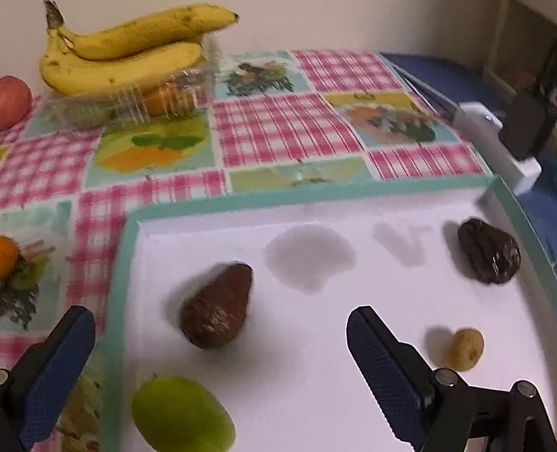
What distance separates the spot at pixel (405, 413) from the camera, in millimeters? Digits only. 70
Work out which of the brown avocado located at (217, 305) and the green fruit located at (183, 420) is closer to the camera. green fruit
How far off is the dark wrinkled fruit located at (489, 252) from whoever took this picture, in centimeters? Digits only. 18.3
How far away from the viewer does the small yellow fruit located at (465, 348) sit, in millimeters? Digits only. 149
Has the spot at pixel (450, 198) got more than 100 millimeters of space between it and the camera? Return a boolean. true
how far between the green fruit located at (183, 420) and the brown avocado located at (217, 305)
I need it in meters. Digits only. 0.058
